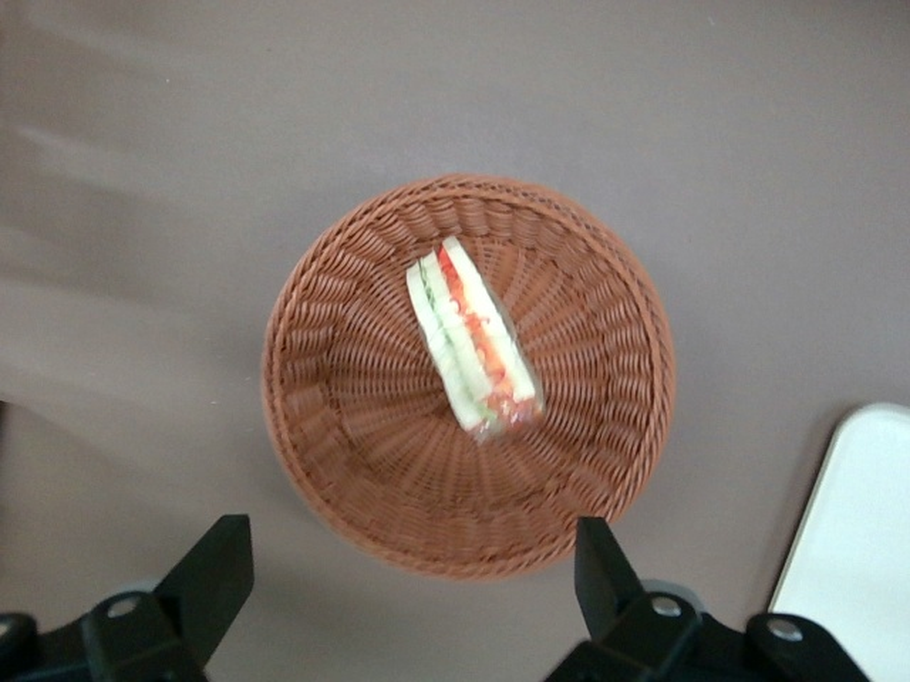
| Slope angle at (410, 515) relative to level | 50 degrees |
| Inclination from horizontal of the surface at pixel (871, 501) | 0 degrees |
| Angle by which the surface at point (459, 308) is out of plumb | 41 degrees |
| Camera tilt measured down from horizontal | 83 degrees |
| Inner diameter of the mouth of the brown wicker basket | 10.8 in |
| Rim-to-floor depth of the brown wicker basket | 1.8 in |
